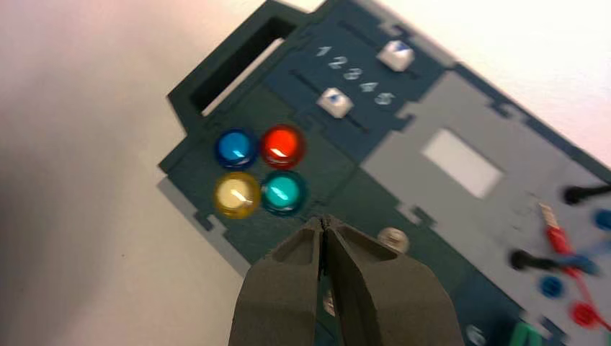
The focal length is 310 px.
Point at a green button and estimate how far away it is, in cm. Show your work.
Location: (284, 192)
Edges: (261, 193), (307, 193)
Size in pixels = 307 - 261 = 46 px
Real size: about 3.2 cm
Distance from the camera = focal length * real size / size in pixels = 310 * 3.2 / 46 = 21.6 cm
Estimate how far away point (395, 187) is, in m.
0.210
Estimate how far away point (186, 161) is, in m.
0.224
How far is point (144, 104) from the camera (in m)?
0.329
